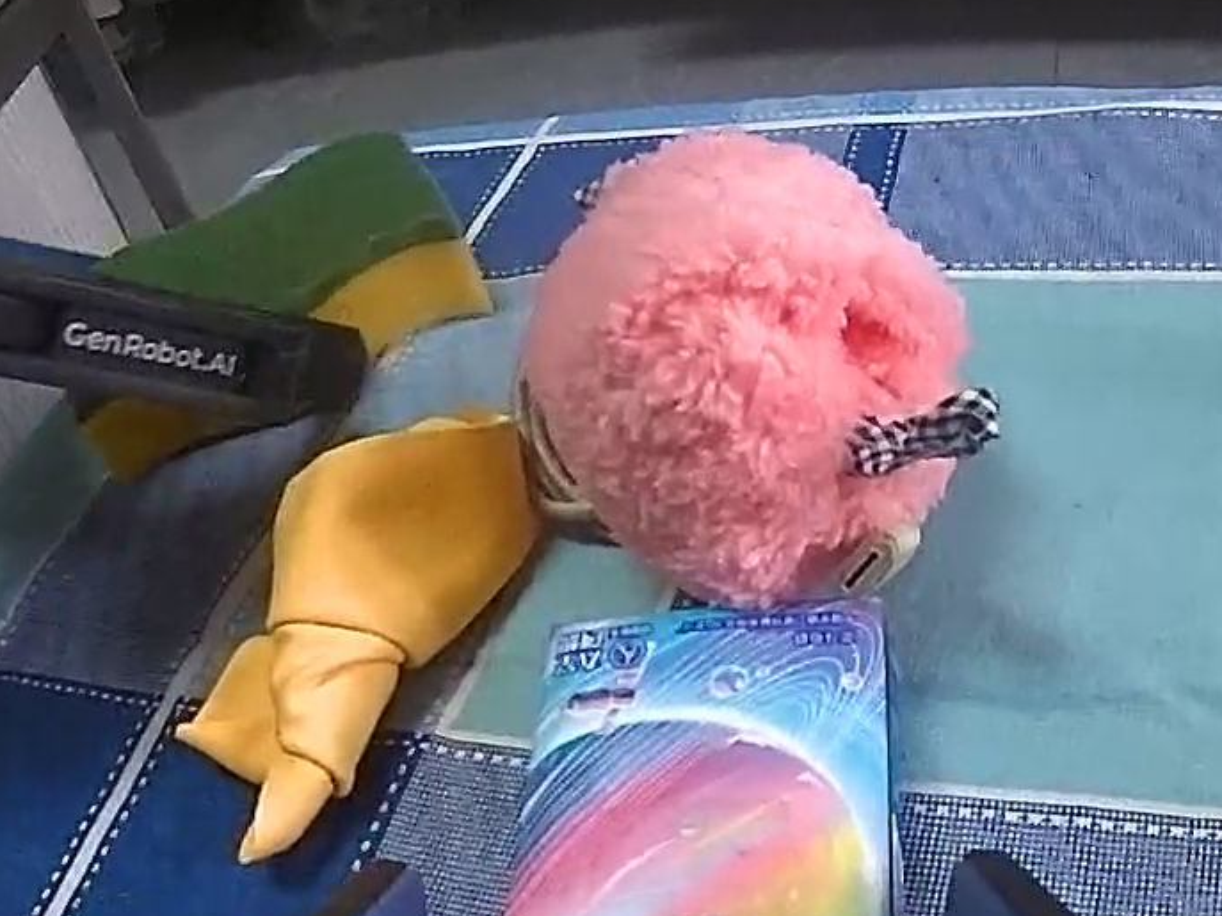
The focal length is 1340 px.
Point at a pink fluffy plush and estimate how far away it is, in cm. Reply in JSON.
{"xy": [737, 301], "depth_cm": 18.2}
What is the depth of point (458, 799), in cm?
22.1
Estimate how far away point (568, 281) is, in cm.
18.7
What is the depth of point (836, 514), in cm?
19.5
